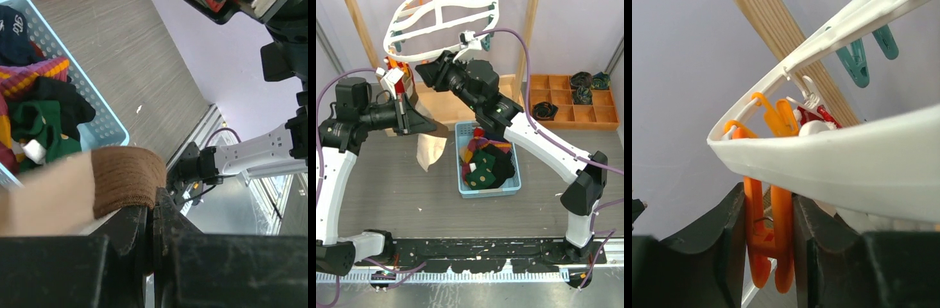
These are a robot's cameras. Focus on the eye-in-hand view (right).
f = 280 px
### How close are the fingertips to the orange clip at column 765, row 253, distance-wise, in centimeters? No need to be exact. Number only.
4

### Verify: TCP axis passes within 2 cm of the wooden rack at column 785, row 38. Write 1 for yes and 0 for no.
0

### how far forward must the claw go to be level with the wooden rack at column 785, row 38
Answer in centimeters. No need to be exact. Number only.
25

